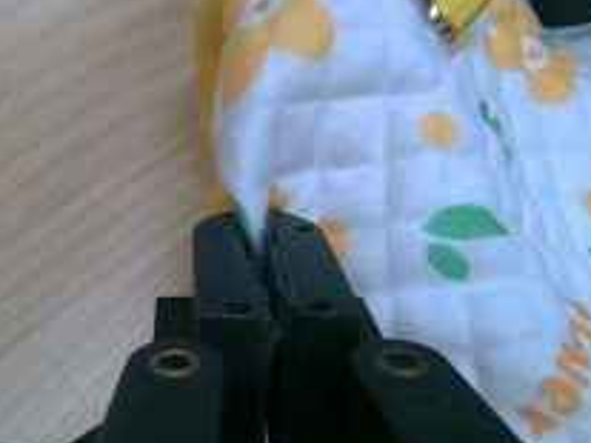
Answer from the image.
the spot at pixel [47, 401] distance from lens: 117 mm
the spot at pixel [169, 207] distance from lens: 148 mm
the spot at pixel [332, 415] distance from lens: 77 mm
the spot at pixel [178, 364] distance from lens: 68 mm
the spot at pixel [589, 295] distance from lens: 112 mm
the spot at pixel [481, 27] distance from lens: 140 mm
